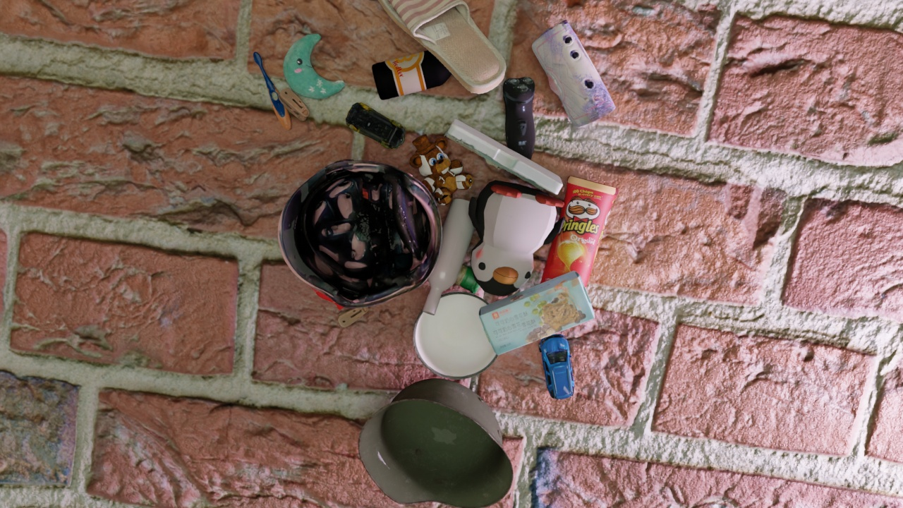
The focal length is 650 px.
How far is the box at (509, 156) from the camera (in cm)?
104.3
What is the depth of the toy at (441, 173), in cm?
108.1
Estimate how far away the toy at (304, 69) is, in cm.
106.7
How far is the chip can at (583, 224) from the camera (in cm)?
109.5
